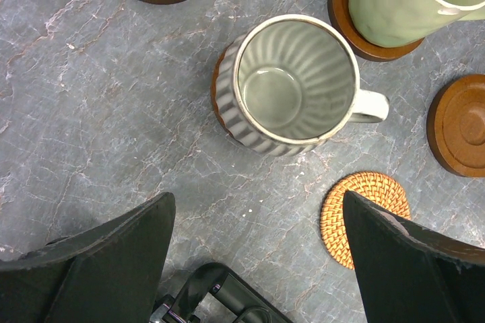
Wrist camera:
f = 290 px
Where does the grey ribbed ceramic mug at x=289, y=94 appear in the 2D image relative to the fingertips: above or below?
Above
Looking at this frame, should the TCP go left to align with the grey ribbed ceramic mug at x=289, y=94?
No
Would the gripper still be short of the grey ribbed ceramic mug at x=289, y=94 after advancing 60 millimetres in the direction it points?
Yes
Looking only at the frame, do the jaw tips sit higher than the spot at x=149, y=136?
No
